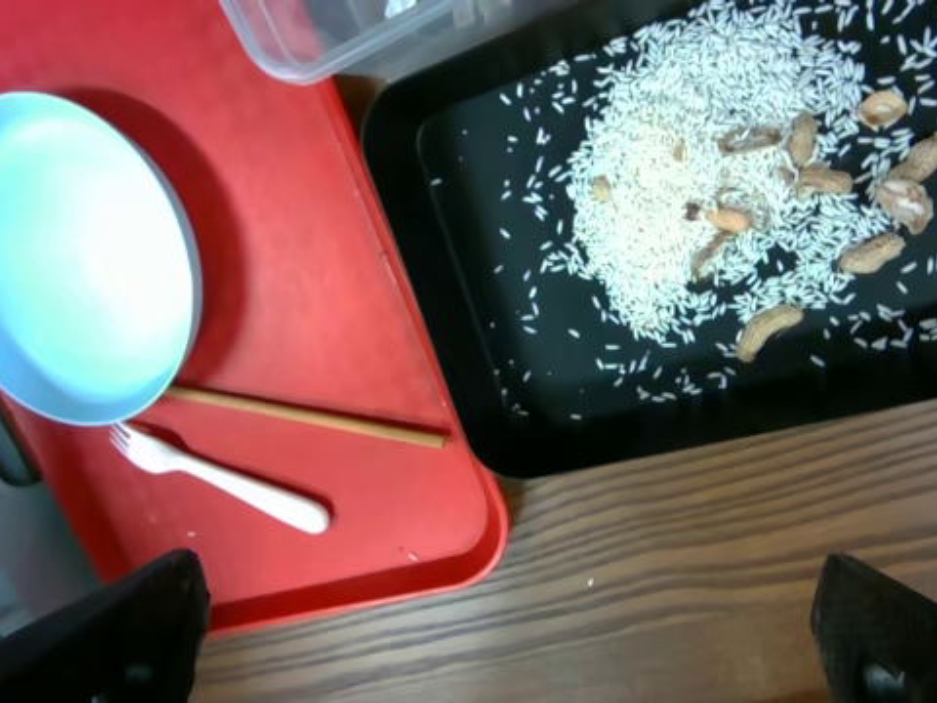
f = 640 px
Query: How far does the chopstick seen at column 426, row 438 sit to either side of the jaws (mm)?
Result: left 47 millimeters
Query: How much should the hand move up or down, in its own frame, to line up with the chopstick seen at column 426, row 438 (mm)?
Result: down 117 millimeters
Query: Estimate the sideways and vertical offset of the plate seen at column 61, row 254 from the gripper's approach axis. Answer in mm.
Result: left 265 millimeters and down 31 millimeters
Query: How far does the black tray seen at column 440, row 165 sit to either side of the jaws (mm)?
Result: left 35 millimeters
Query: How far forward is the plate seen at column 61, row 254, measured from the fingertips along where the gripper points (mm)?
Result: 285 millimeters
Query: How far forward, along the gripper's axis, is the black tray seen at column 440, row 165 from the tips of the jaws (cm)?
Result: 24.3 centimeters
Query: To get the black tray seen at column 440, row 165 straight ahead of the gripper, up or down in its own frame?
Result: up
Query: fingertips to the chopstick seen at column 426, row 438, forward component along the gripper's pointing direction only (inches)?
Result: 8.8 inches
